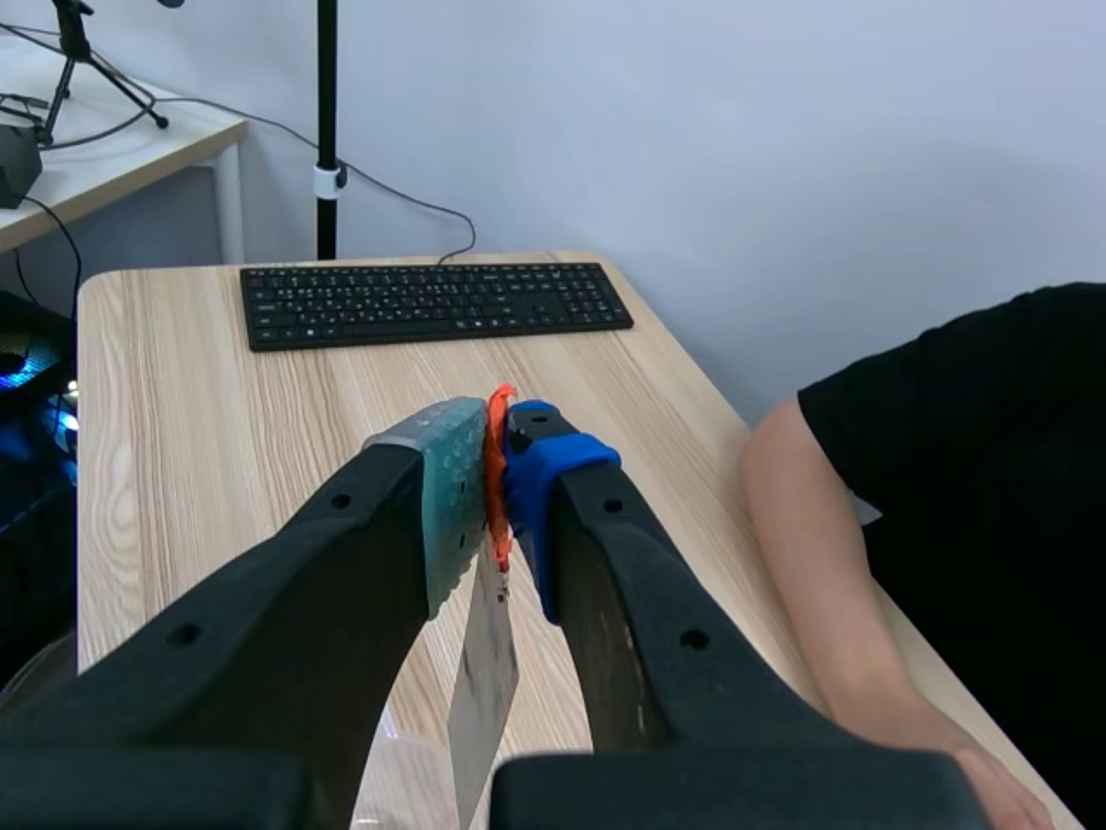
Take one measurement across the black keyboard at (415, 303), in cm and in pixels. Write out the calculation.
Actual size ≈ 40.2 cm
Edges: (245, 310), (615, 295)
Size in the image = √((615 − 245)² + (310 − 295)²) = 370 px
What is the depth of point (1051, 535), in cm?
49.7
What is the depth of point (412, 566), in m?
0.10
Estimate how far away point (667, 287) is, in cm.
87.6
